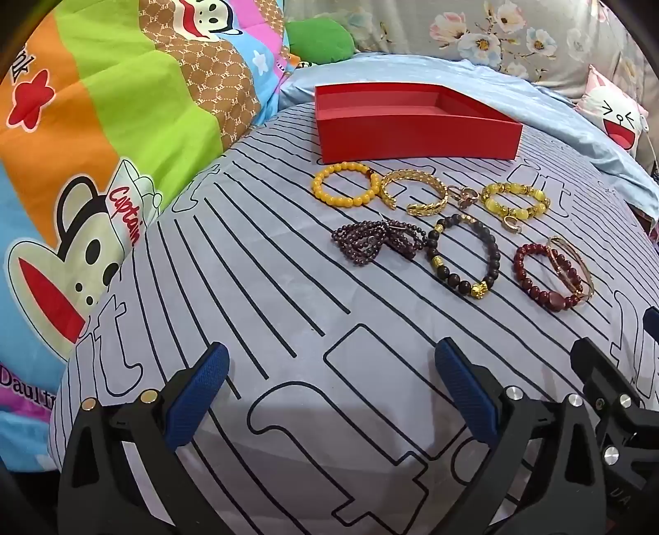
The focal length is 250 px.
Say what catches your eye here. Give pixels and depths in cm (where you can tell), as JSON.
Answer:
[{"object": "yellow bead bracelet", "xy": [316, 187]}, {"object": "black bead bracelet", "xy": [437, 264]}, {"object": "dark purple strand", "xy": [371, 243]}, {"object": "gold chain bangle", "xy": [428, 206]}, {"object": "empty red box", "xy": [412, 136], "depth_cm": 22.0}, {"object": "colourful cartoon quilt", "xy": [103, 144]}]

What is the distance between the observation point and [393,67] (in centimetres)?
59.8

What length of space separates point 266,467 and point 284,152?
0.30 meters

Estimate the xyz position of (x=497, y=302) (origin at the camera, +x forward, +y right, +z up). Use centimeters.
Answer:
(12.8, 10.2, -2.1)

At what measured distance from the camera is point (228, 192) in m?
0.23

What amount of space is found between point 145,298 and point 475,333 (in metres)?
0.23

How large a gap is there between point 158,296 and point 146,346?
4.1 cm

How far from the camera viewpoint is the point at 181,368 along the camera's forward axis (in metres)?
0.12

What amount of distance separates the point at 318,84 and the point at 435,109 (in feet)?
0.84

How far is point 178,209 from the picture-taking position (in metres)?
0.23

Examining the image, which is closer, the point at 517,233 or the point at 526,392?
the point at 526,392

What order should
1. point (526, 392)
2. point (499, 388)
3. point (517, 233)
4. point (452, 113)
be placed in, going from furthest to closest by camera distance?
point (452, 113), point (517, 233), point (526, 392), point (499, 388)

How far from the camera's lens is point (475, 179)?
0.688 ft

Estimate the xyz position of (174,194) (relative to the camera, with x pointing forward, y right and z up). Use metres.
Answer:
(0.261, -0.189, 0.089)

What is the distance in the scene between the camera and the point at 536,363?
9.9 cm

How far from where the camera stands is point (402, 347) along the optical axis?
0.12 metres

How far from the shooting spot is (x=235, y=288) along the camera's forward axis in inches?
6.22

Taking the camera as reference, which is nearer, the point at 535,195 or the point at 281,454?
the point at 281,454
